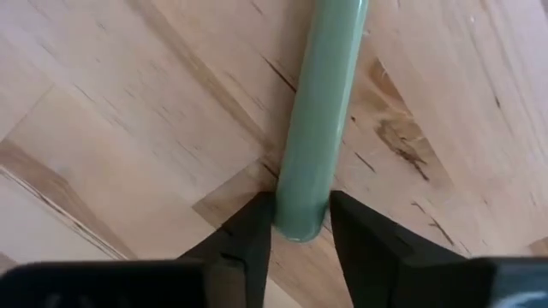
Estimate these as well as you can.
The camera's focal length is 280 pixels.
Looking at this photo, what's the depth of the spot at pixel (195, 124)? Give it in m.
The camera is 0.077 metres from the spot at pixel (195, 124).
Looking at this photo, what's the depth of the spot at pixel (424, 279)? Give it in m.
The camera is 0.051 metres from the spot at pixel (424, 279).
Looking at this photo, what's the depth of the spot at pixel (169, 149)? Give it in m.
The camera is 0.080 metres from the spot at pixel (169, 149).
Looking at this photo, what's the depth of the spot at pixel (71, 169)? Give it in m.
The camera is 0.082 metres from the spot at pixel (71, 169).
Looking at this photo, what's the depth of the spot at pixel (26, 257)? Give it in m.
The camera is 0.097 metres from the spot at pixel (26, 257).
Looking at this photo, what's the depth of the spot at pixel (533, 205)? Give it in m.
The camera is 0.092 metres from the spot at pixel (533, 205).
